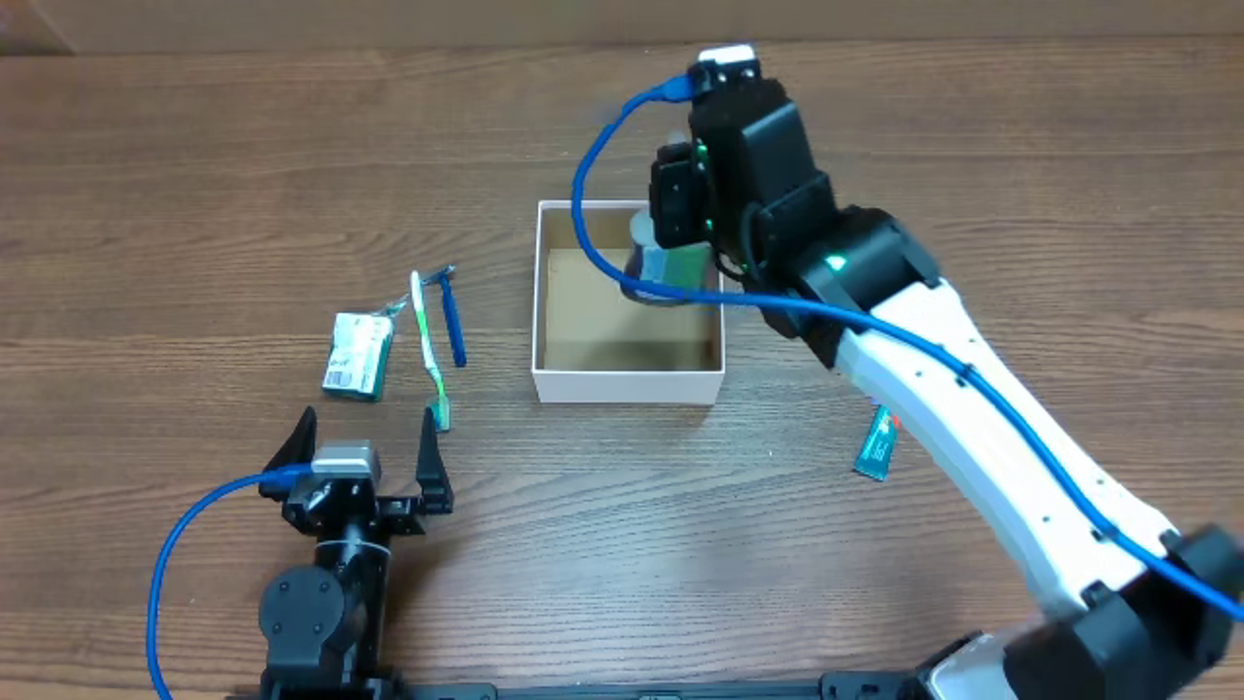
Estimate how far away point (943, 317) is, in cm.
47.1
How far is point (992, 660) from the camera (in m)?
0.57
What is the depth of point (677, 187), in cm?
63.1
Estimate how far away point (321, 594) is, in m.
0.59
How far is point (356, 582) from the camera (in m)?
0.67
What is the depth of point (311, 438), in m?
0.75
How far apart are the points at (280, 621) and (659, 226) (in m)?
0.37
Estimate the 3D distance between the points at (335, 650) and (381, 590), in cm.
8.4
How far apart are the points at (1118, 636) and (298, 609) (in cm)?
47.7
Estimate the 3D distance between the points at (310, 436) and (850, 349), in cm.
47.8
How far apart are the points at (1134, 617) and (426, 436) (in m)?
0.51
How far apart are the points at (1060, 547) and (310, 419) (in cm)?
57.5
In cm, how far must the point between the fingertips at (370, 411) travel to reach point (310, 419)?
4.9
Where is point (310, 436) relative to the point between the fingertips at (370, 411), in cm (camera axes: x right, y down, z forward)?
-4.9, 2.1, -0.6
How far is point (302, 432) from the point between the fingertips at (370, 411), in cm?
5.8
